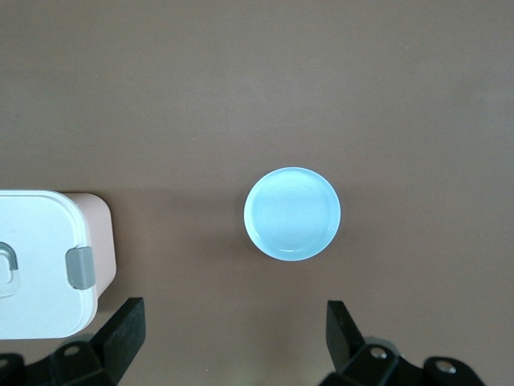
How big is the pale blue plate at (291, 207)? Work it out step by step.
True size ≈ 18.6 cm
Opposite edges: (258, 247), (326, 180)
Size in the image = √((326 - 258)² + (247 - 180)²) = 95 px
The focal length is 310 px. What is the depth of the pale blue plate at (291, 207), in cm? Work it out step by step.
Depth = focal length × true size / size in the image = 310 × 18.6 / 95 = 60.7 cm
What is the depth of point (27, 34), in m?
0.56
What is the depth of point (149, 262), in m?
0.63
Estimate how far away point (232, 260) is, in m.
0.63
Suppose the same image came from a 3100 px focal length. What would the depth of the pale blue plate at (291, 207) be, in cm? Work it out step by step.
Depth = focal length × true size / size in the image = 3100 × 18.6 / 95 = 606.9 cm
